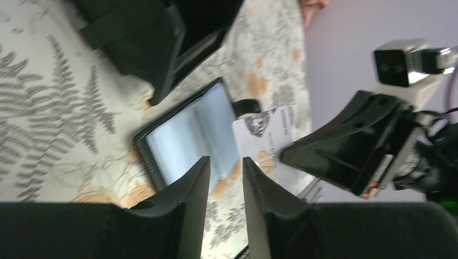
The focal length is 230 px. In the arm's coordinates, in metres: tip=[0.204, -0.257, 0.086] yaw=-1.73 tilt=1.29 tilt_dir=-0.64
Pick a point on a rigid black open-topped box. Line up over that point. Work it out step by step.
Rigid black open-topped box: at (156, 36)
Spot straight below the gripper: (150, 161)
Offset right in the image ≈ -0.045 m (measured parallel to the ground, though from here the point appears right of the landing spot)
Offset up in the image ≈ 0.070 m
Image right, in the arm's axes = (cos(yaw), sin(yaw)) = (cos(-1.73), sin(-1.73)) = (-0.159, -0.987)
Image up, in the arm's axes = (-sin(yaw), cos(yaw)) = (0.987, -0.159)
Move = offset right * image right + offset up * image up = -0.045 * (-0.159, -0.987) + 0.070 * (0.987, -0.159) = (0.076, 0.033) m
Target = tip + move = (0.204, -0.257) + (0.076, 0.033) = (0.280, -0.224) m
Length of the move = sqrt(0.076^2 + 0.033^2) = 0.083 m
Lined up before moving (within 0.02 m)? 0.083 >= 0.02, so no
